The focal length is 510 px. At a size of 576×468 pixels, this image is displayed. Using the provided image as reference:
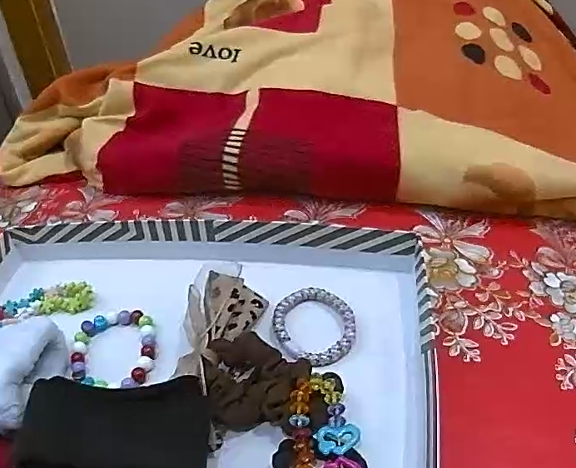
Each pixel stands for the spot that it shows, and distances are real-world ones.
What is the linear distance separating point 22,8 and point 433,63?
0.638 metres

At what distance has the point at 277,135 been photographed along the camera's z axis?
0.440m

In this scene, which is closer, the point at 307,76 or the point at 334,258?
the point at 334,258

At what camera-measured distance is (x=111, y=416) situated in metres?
0.234

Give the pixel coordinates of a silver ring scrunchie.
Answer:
(315, 324)

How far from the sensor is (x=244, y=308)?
12.63 inches

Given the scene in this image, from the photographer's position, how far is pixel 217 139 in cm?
44.5

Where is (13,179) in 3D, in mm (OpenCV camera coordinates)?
(-298, -77, 517)

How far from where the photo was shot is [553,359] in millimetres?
305

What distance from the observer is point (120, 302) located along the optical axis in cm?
35.2

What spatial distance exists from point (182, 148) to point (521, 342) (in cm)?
31.3

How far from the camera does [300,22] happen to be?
53.2 cm

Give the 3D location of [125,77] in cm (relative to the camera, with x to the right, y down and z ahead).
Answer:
(-16.0, -17.3, 50.7)

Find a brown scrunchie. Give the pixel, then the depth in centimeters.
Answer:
[256,386], 26.8 centimeters

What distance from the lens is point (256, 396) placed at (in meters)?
0.262

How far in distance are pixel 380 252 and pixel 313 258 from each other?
0.049 meters

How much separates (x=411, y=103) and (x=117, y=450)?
0.380m

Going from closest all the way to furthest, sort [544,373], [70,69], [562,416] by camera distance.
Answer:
[562,416]
[544,373]
[70,69]

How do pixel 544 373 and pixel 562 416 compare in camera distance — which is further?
pixel 544 373
